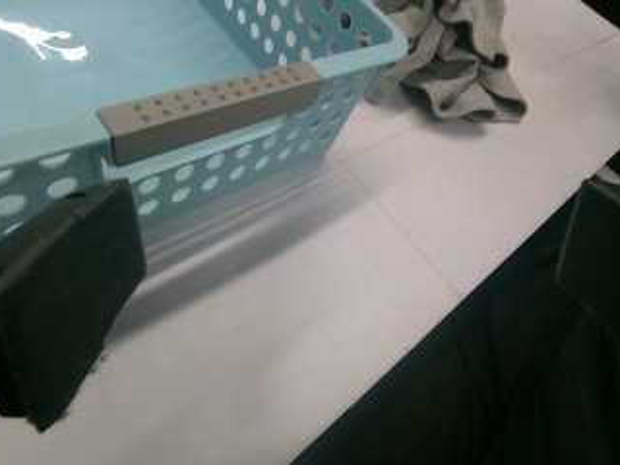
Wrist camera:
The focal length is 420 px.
What's the depth of pixel <347, 66> in this frame? Give it in cm.
Answer:
16.8
the depth at pixel <175, 278>? Give it in cm.
Answer:
18.5
What's the 3D distance pixel <258, 309> to pixel <545, 123>? Give it in cm.
Answer:
31.7
Is pixel <258, 309> at less than 40 cm from the camera? True or false?
Answer:
True
how about pixel <452, 330>, is it farther than 11 cm from the camera
True or false?
Answer:
True
i need the depth for pixel <545, 123>
Give it in cm.
Answer:
36.3
Is pixel <62, 179> nearer to the camera than pixel <223, 254>, or the other way round?
Answer:
pixel <62, 179>
